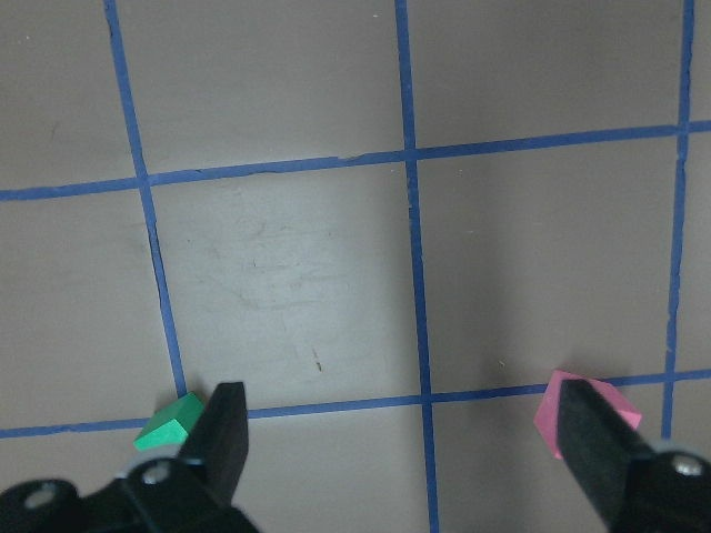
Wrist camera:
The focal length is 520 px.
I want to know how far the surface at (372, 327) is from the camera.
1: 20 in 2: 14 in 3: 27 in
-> 1: 20 in
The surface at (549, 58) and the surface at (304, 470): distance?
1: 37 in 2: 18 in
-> 2: 18 in
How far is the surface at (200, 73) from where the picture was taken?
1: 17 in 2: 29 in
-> 1: 17 in
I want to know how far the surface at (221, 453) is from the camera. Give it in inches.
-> 5 in
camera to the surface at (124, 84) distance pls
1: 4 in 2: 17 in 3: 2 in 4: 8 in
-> 2: 17 in
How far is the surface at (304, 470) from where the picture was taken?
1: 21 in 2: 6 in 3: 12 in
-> 1: 21 in
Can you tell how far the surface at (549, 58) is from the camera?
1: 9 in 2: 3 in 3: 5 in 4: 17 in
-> 4: 17 in
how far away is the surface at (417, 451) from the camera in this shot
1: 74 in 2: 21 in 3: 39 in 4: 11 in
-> 2: 21 in
